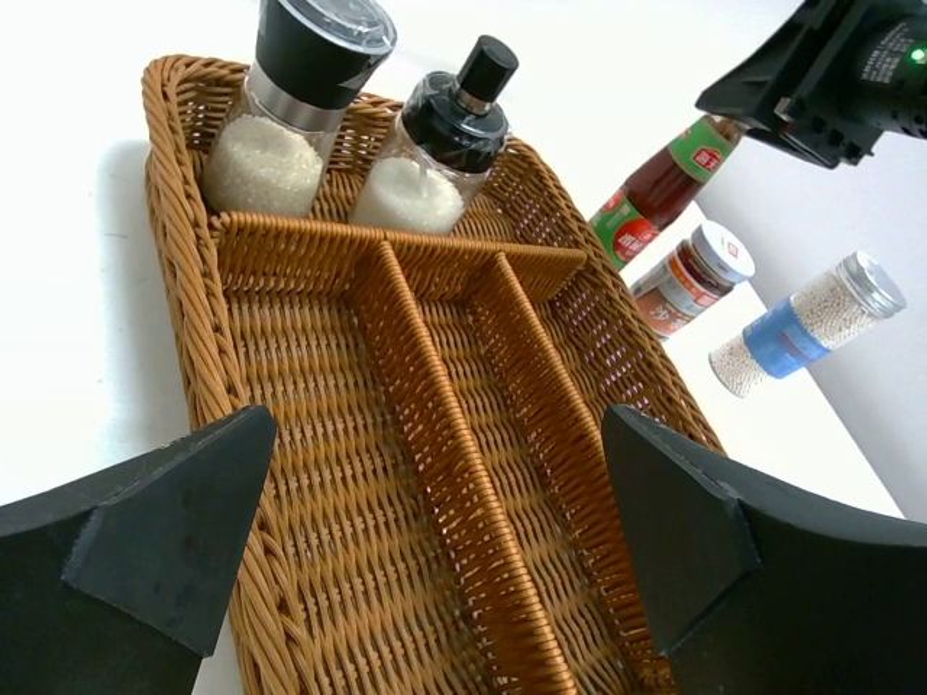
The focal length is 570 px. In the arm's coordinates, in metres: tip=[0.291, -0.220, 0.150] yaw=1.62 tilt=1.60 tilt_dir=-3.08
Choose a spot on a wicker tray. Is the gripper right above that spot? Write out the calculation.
Wicker tray: pixel (436, 549)
Going straight down, the gripper lands at: (286, 572)
Offset right in the picture ≈ 0.069 m
Offset up in the picture ≈ 0.024 m
Picture right, in the arm's axes = (cos(yaw), sin(yaw)) = (cos(1.62), sin(1.62)) = (-0.049, 0.999)
Picture up, in the arm's axes = (-sin(yaw), cos(yaw)) = (-0.999, -0.049)
Move = offset right × picture right + offset up × picture up = 0.069 × (-0.049, 0.999) + 0.024 × (-0.999, -0.049) = (-0.027, 0.068) m
New position = tip + move = (0.291, -0.220) + (-0.027, 0.068) = (0.264, -0.152) m
Distance to move = √((-0.027)² + 0.068²) = 0.073 m
Lined up (within 0.02 m)? 0.073 ≥ 0.02, so no
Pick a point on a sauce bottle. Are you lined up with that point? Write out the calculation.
Sauce bottle: pixel (661, 188)
Going straight down, the gripper lands at: (286, 572)
Offset right in the picture ≈ 0.200 m
Offset up in the picture ≈ 0.293 m
Picture right, in the arm's axes = (cos(yaw), sin(yaw)) = (cos(1.62), sin(1.62)) = (-0.049, 0.999)
Picture up, in the arm's axes = (-sin(yaw), cos(yaw)) = (-0.999, -0.049)
Move = offset right × picture right + offset up × picture up = 0.200 × (-0.049, 0.999) + 0.293 × (-0.999, -0.049) = (-0.303, 0.185) m
New position = tip + move = (0.291, -0.220) + (-0.303, 0.185) = (-0.012, -0.035) m
Distance to move = √((-0.303)² + 0.185²) = 0.355 m
Lined up (within 0.02 m)? 0.355 ≥ 0.02, so no
